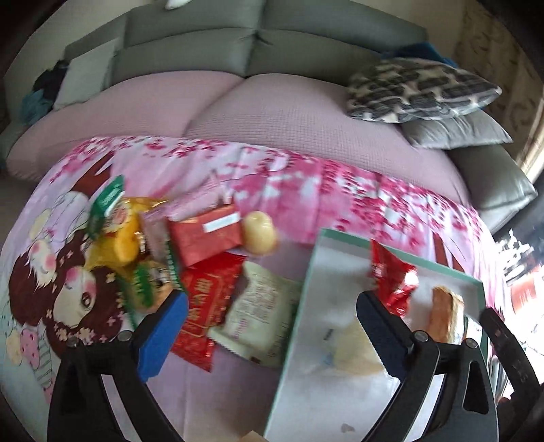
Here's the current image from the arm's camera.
camera-to-spot at pixel column 229, row 152 distance: 307 mm
farther-by the spot at pixel column 417, row 140 vs the spot at pixel column 185, row 281: 195 mm
camera depth of the spot at pixel column 251, row 146: 326 mm
relative depth the spot at pixel column 224, row 57 wrt the spot at pixel column 187, row 256: 442 mm
3D dist the spot at pixel column 187, row 256 to the spot at pixel column 251, row 146: 229 mm
